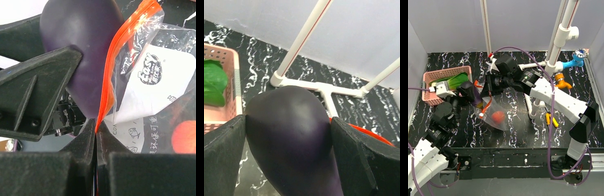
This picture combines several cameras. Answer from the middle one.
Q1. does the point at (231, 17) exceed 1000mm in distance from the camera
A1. No.

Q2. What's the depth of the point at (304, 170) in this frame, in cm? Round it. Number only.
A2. 13

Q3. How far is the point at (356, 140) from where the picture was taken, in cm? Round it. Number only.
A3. 9

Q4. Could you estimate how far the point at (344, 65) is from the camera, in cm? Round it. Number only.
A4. 81

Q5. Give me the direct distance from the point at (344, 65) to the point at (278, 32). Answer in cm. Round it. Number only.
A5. 34

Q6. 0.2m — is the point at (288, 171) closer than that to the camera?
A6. Yes.

